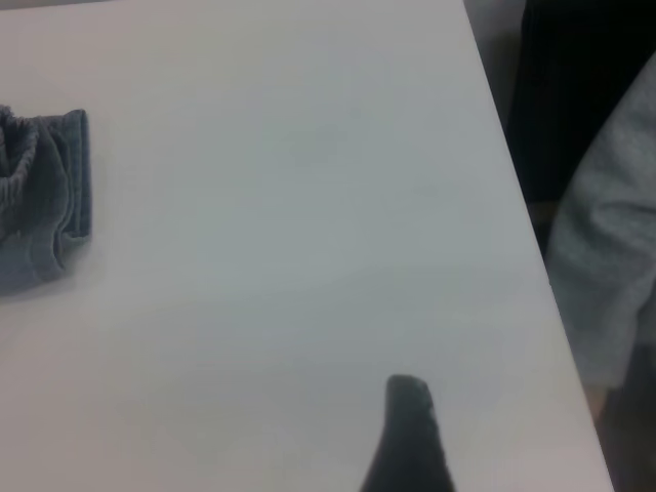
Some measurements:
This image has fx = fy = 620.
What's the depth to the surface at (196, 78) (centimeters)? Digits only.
60.4
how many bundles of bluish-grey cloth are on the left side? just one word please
one
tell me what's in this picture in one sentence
a mostly empty white table with a bundle of bluish-grey fabric at its left edge, a dark gripper tip at the bottom, and some grey and black fabric beyond the right edge.
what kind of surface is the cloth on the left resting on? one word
table
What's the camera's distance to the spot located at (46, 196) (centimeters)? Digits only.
50.5
